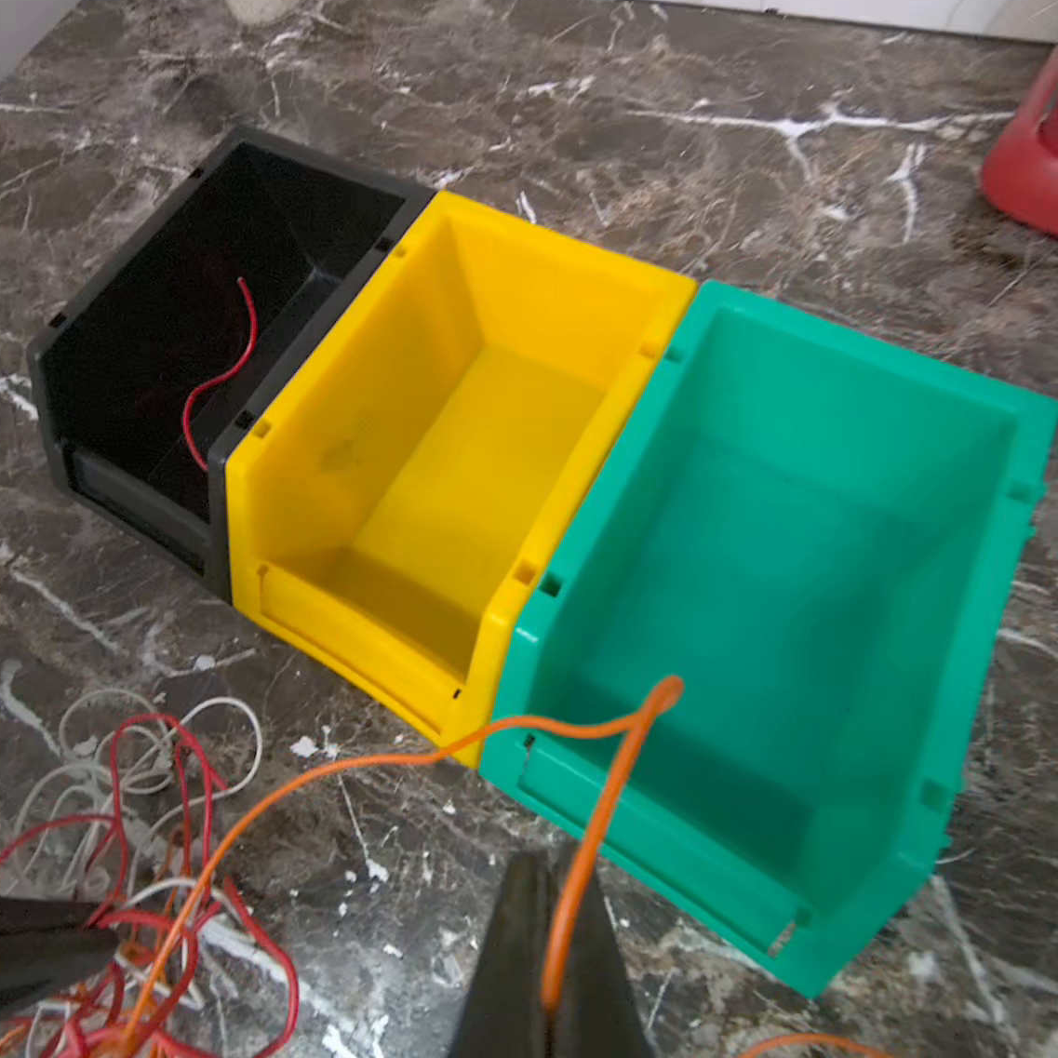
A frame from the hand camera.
<question>Point to the yellow plastic bin.</question>
<answer><549, 245></answer>
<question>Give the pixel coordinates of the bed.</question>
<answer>can't see any bed</answer>
<question>Where in the image can you see the black plastic bin?</question>
<answer><124, 290></answer>
<question>Where in the image can you see the open green plastic bin?</question>
<answer><887, 353></answer>
